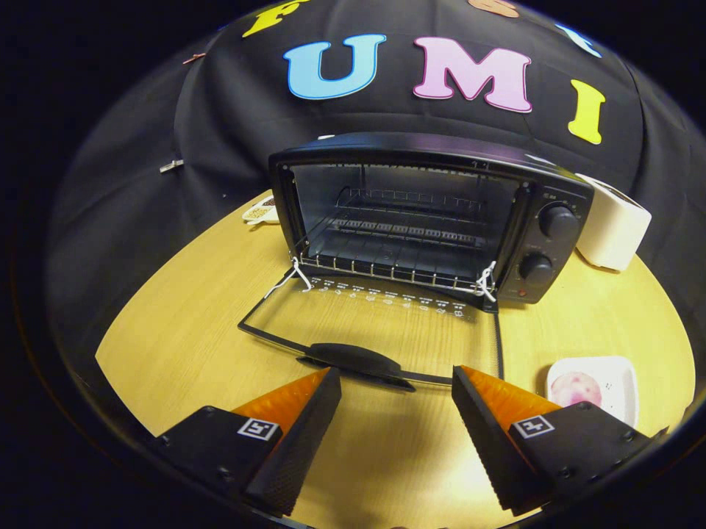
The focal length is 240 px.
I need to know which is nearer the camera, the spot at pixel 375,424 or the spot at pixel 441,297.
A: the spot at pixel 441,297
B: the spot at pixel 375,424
B
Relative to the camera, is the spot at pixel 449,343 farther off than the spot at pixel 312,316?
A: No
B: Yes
A
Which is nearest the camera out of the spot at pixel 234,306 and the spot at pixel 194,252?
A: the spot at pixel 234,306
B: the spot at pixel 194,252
A
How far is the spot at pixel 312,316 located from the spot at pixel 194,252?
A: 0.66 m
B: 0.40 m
B
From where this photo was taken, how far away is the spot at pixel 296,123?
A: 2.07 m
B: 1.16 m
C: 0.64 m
C
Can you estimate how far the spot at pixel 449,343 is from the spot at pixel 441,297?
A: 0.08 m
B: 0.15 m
A
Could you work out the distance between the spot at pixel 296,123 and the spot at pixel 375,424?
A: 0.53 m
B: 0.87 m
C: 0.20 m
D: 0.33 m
B
